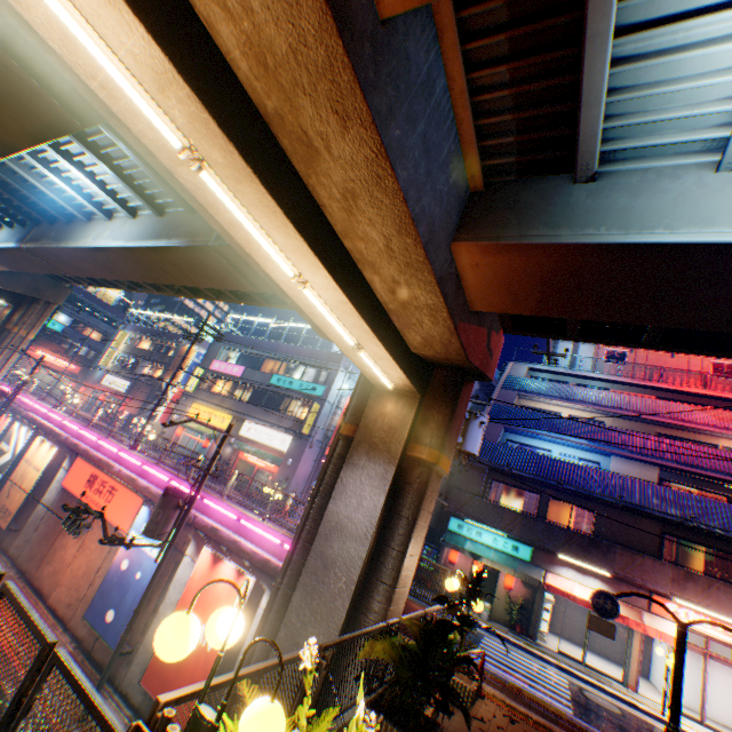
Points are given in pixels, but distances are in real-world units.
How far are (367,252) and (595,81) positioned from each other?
12.1ft

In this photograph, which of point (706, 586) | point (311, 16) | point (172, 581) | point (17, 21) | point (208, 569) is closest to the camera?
point (311, 16)

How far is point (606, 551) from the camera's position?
55.3 ft

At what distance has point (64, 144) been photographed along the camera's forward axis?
11.0 meters

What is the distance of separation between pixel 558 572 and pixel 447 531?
222 inches

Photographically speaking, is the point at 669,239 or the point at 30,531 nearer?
the point at 669,239

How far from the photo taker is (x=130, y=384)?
1788 inches

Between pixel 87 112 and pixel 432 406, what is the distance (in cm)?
989

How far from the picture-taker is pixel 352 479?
10000 millimetres

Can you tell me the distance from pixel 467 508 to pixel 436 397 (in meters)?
12.3

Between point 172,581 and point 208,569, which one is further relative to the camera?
point 172,581

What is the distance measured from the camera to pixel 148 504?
51.0 feet

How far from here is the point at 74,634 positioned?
1482 centimetres

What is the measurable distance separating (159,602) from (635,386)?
30128 mm

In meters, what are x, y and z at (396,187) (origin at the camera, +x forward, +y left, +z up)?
(4.70, -0.39, 2.30)

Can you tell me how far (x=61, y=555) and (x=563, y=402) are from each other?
2907cm

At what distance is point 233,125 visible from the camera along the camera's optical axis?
4172 millimetres

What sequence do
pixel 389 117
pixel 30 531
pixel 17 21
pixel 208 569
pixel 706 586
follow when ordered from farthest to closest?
pixel 30 531, pixel 706 586, pixel 208 569, pixel 17 21, pixel 389 117

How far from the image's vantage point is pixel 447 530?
20938 mm

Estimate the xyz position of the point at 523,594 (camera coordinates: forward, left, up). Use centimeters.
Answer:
(1883, -809, -1174)

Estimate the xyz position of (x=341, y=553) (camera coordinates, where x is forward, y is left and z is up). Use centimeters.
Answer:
(924, 62, -472)

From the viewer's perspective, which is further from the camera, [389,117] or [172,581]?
[172,581]

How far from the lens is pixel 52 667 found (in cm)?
310
